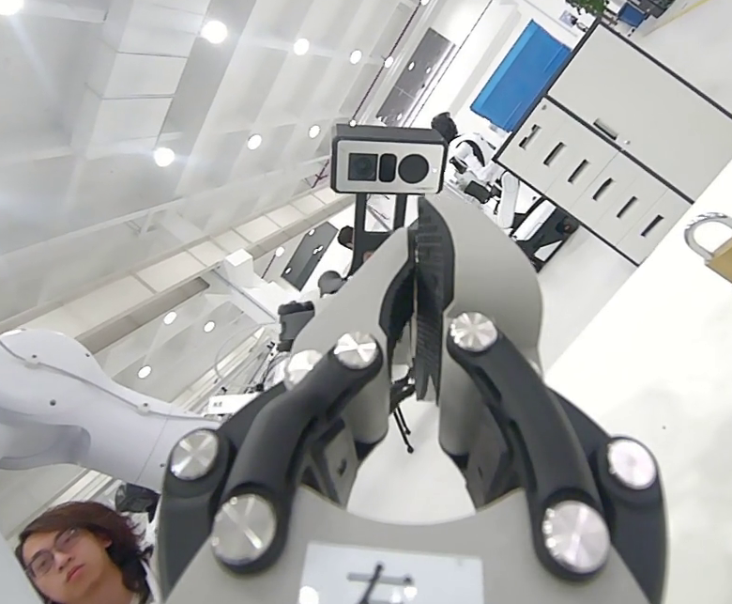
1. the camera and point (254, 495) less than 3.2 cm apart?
no
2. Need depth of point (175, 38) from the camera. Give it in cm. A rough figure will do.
Around 332 cm.
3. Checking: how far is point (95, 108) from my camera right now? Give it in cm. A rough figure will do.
About 332 cm from the camera.
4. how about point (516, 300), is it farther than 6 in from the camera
no
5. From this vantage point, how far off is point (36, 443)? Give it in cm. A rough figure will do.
Around 47 cm.
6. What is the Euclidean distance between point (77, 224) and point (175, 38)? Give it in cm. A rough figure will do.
190 cm or so.
